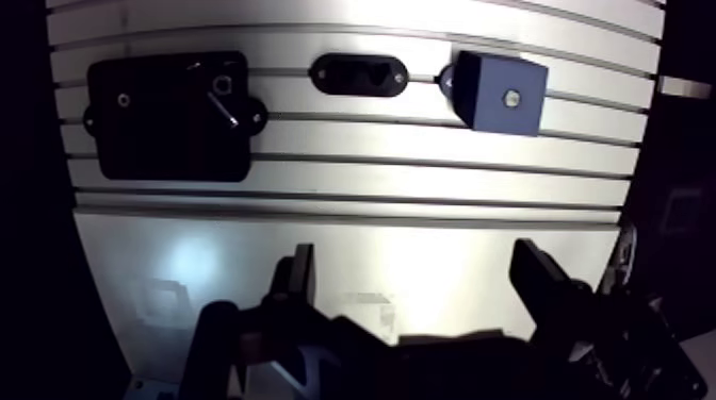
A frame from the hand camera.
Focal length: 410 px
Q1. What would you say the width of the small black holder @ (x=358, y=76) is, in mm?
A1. 45 mm

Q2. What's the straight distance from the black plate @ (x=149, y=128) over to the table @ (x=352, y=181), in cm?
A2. 25.1 cm

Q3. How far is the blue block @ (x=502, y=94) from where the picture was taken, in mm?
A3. 365 mm

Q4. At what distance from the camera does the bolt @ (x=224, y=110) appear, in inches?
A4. 16.9 in

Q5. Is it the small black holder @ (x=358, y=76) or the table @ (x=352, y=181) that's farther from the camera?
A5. the table

